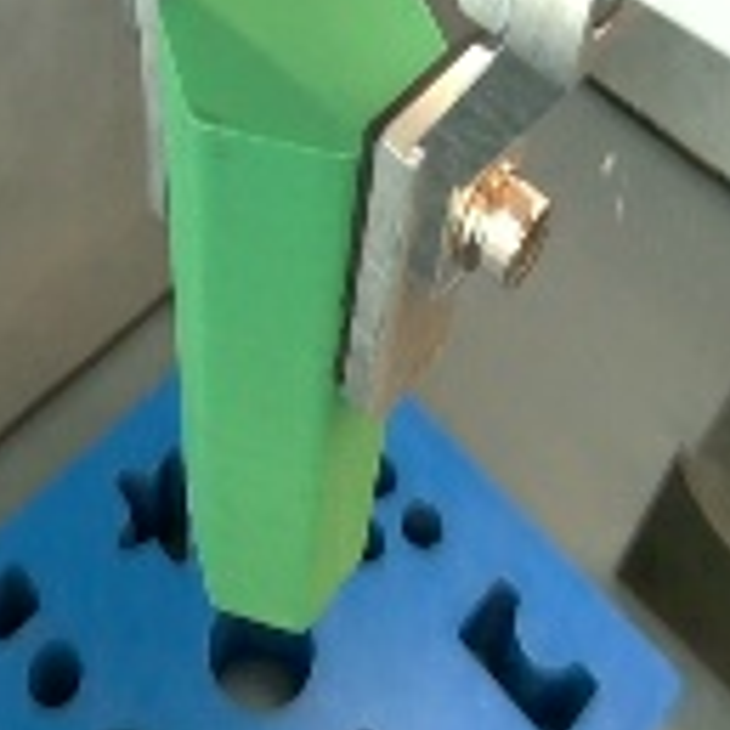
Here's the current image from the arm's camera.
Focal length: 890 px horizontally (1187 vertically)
Question: Depth of the spot at pixel (353, 715) from the viewer?
A: 74 cm B: 34 cm C: 7 cm D: 15 cm
Answer: B

Question: Along the optical axis, what's the offset from the spot at pixel (291, 166) to the spot at pixel (721, 472)?
A: 8 cm B: 17 cm C: 36 cm
Answer: C

Question: Is the separation between the spot at pixel (585, 529) and the camera under 20 cm?
A: No B: Yes
Answer: A

Question: Which object, the spot at pixel (625, 613) or the spot at pixel (642, 183), has more distance to the camera?
A: the spot at pixel (642, 183) B: the spot at pixel (625, 613)
Answer: A

